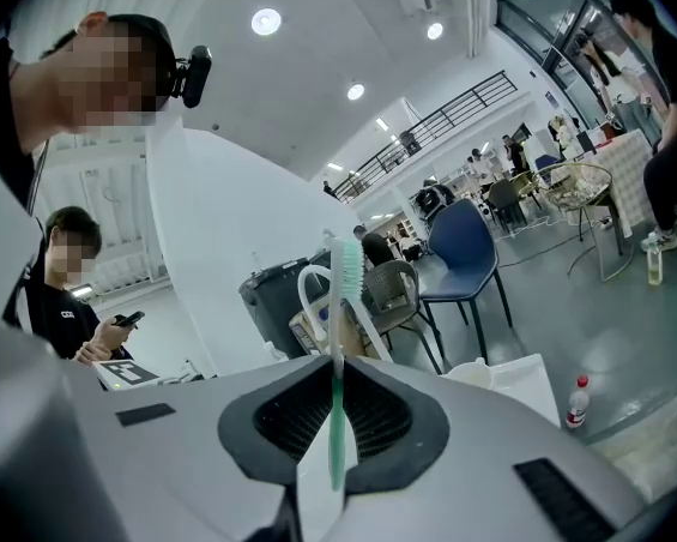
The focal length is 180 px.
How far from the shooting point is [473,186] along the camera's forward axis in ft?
13.645

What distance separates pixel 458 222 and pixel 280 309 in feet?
4.134

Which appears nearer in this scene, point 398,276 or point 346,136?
point 398,276

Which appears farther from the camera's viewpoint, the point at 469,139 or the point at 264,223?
the point at 469,139

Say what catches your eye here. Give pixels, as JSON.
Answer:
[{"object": "pale green toothbrush", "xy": [334, 335]}]

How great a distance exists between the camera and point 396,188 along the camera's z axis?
5.420m

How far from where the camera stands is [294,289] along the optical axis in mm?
1272

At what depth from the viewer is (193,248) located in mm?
719

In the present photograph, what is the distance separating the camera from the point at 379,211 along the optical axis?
6087 mm

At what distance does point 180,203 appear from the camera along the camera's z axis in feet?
2.356

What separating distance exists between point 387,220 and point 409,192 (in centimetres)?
120.9

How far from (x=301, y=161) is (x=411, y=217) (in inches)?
178.43

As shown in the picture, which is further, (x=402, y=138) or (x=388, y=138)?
(x=388, y=138)

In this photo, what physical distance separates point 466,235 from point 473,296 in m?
0.430

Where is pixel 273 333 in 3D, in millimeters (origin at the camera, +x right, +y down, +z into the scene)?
(-425, 414, 1118)

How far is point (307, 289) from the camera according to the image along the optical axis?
1360 mm

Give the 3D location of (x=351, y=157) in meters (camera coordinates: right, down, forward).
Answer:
(0.498, -4.279, 6.165)

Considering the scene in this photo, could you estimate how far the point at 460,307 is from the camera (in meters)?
1.124
